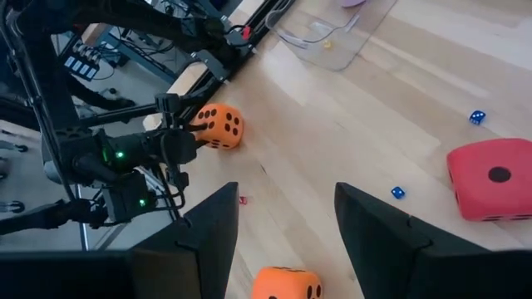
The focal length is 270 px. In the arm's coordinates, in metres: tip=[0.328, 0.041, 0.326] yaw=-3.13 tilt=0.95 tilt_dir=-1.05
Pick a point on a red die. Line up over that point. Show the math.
Red die: pixel (488, 164)
Where the gripper would land: (412, 247)
Error right in the picture ≈ 0.099 m
Error up in the picture ≈ 0.075 m
Picture right, in the arm's axes = (cos(yaw), sin(yaw)) = (cos(-3.13), sin(-3.13)) = (-1.000, -0.012)
Picture up, in the arm's axes = (-sin(yaw), cos(yaw)) = (0.012, -1.000)
Move = error right × picture right + error up × picture up = 0.099 × (-1.000, -0.012) + 0.075 × (0.012, -1.000) = (-0.098, -0.076) m
Goal = tip + move = (0.328, 0.041) + (-0.098, -0.076) = (0.230, -0.035) m
Length of the move = √((-0.098)² + (-0.076)²) = 0.124 m
Lined up already (within 0.02 m)? 0.124 ≥ 0.02, so no
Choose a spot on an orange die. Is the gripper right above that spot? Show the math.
Orange die: pixel (283, 282)
Where the gripper would land: (412, 247)
Error right in the picture ≈ -0.156 m
Error up in the picture ≈ -0.043 m
Picture right, in the arm's axes = (cos(yaw), sin(yaw)) = (cos(-3.13), sin(-3.13)) = (-1.000, -0.012)
Picture up, in the arm's axes = (-sin(yaw), cos(yaw)) = (0.012, -1.000)
Move = error right × picture right + error up × picture up = -0.156 × (-1.000, -0.012) + (-0.043) × (0.012, -1.000) = (0.155, 0.045) m
Goal = tip + move = (0.328, 0.041) + (0.155, 0.045) = (0.483, 0.086) m
Length of the move = √(0.155² + 0.045²) = 0.161 m
Lined up (within 0.02 m)? 0.161 ≥ 0.02, so no
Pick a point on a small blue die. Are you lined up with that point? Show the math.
Small blue die: pixel (477, 116)
Where the gripper would land: (412, 247)
Error right in the picture ≈ 0.116 m
Error up in the picture ≈ 0.164 m
Picture right, in the arm's axes = (cos(yaw), sin(yaw)) = (cos(-3.13), sin(-3.13)) = (-1.000, -0.012)
Picture up, in the arm's axes = (-sin(yaw), cos(yaw)) = (0.012, -1.000)
Move = error right × picture right + error up × picture up = 0.116 × (-1.000, -0.012) + 0.164 × (0.012, -1.000) = (-0.114, -0.165) m
Goal = tip + move = (0.328, 0.041) + (-0.114, -0.165) = (0.214, -0.124) m
Length of the move = √((-0.114)² + (-0.165)²) = 0.201 m
Lined up (within 0.02 m)? 0.201 ≥ 0.02, so no
